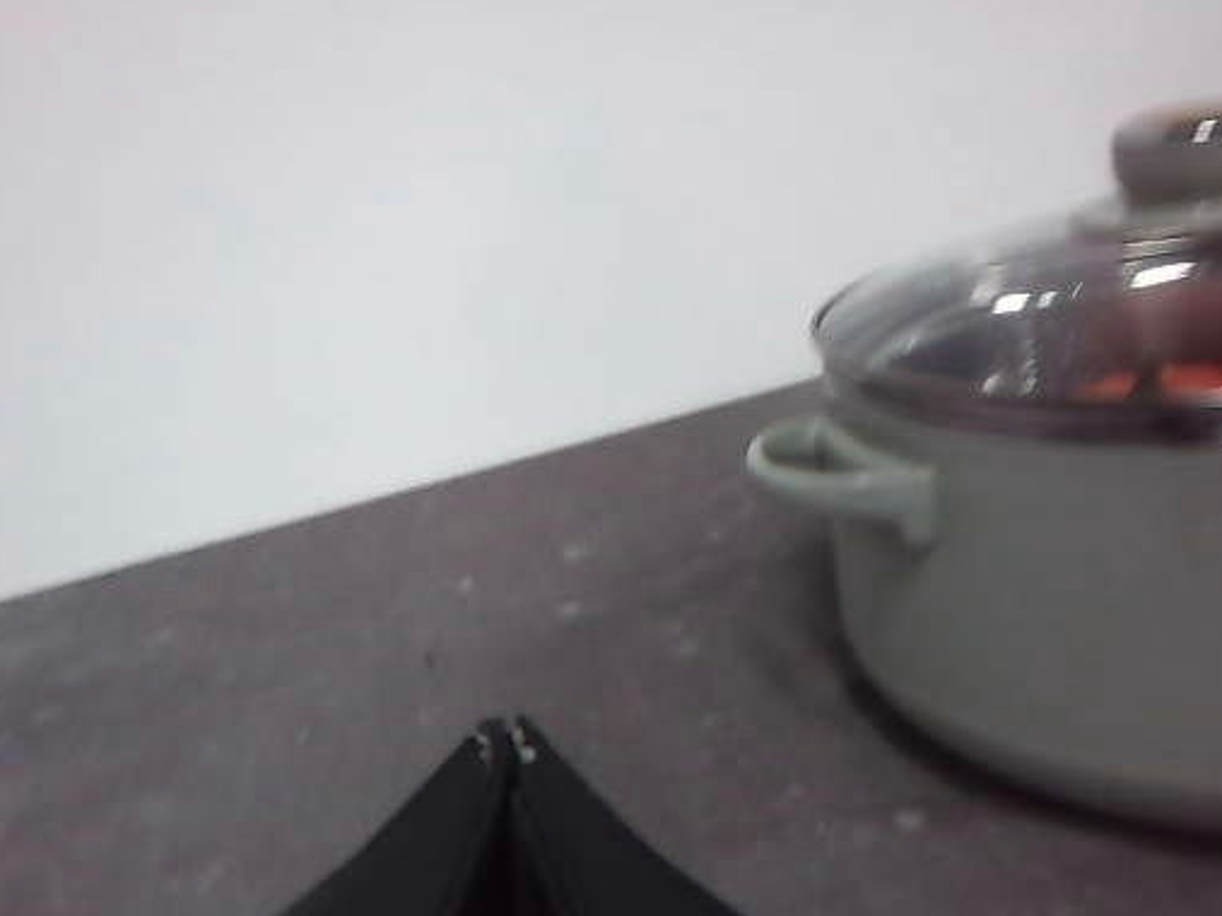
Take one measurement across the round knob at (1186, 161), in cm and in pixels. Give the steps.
Real span ~ 2.7 cm
Edges: (1183, 111), (1190, 200)
Span in the image = sqrt((1190 - 1183)**2 + (200 - 111)**2) = 89 px
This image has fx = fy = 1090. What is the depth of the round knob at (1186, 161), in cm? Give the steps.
Depth = focal length * real span / span in the image = 1090 * 2.7 / 89 = 33.1 cm
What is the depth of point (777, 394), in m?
0.79
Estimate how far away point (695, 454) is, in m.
0.73
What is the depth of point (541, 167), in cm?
75.4
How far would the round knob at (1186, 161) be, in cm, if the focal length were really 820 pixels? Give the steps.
Depth = focal length * real span / span in the image = 820 * 2.7 / 89 = 24.9 cm
